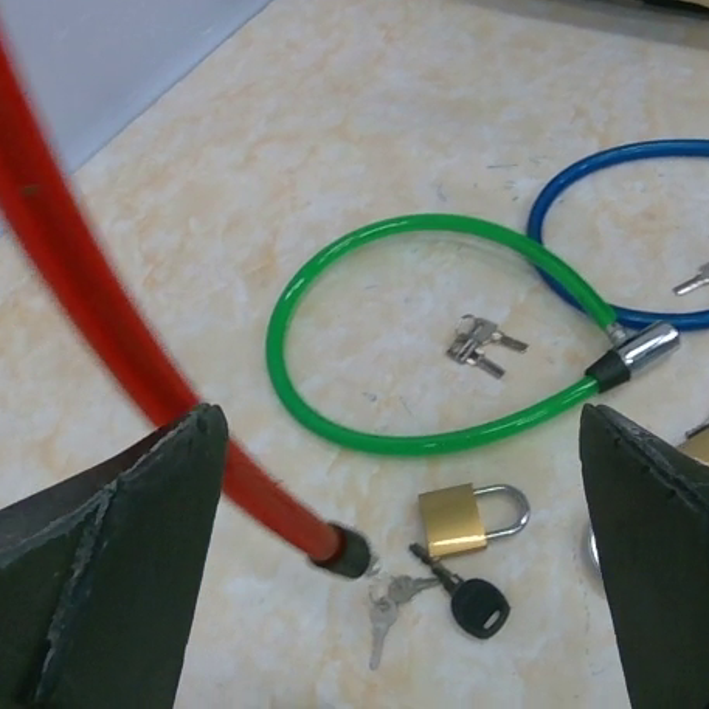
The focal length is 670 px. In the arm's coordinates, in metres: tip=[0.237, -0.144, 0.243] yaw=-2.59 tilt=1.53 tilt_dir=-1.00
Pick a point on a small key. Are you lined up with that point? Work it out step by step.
Small key: at (480, 607)
Going straight down, the gripper lands at: (507, 657)
Gap right in the picture ≈ -0.012 m
Gap up in the picture ≈ 0.023 m
Picture right, in the arm's axes = (cos(yaw), sin(yaw)) = (cos(-2.59), sin(-2.59)) = (-0.852, -0.524)
Picture up, in the arm's axes = (-sin(yaw), cos(yaw)) = (0.524, -0.852)
Move = gap right × picture right + gap up × picture up = -0.012 × (-0.852, -0.524) + 0.023 × (0.524, -0.852) = (0.022, -0.013) m
Goal = tip + move = (0.237, -0.144) + (0.022, -0.013) = (0.259, -0.157) m
Distance to move = √(0.022² + (-0.013)²) = 0.026 m
Lined up (within 0.02 m)? 0.026 ≥ 0.02, so no
